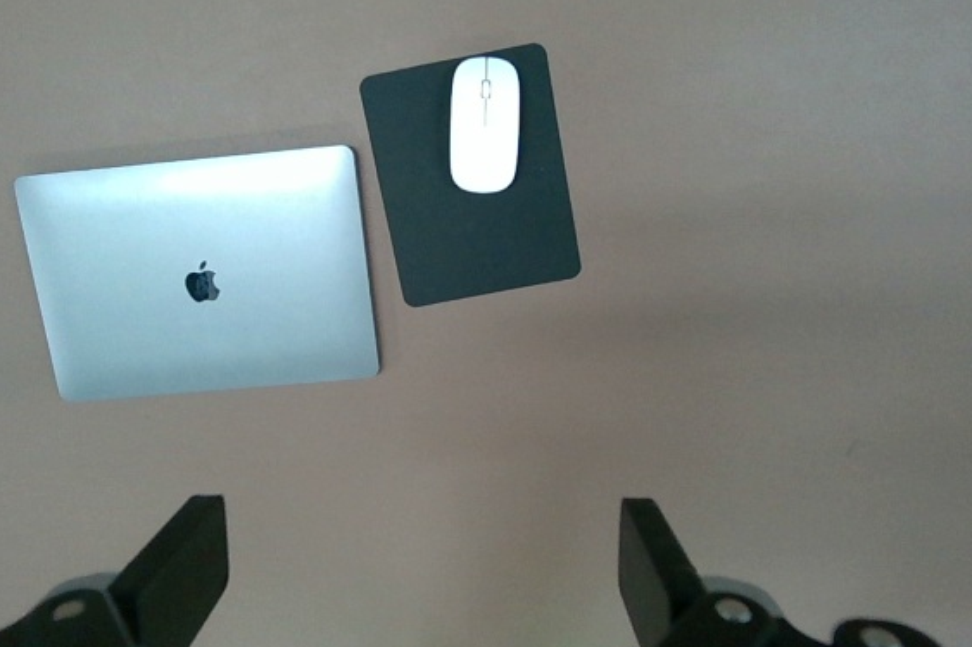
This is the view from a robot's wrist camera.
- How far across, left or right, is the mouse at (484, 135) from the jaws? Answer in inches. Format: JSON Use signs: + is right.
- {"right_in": 1.0}
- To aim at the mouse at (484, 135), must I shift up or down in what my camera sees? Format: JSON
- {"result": "up"}
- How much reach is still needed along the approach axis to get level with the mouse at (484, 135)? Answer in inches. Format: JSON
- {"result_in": 16.4}
